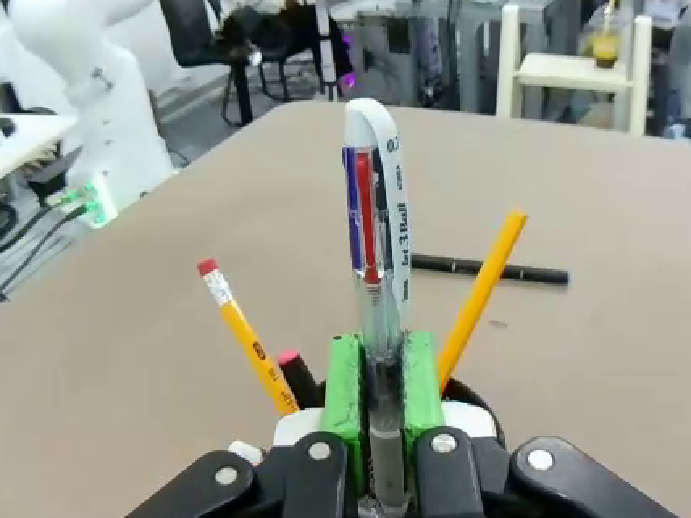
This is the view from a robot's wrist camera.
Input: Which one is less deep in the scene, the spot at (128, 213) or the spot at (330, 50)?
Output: It's the spot at (128, 213).
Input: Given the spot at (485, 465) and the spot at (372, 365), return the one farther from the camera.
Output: Farther: the spot at (372, 365)
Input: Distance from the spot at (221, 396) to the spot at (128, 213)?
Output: Best guess: 11.7 inches.
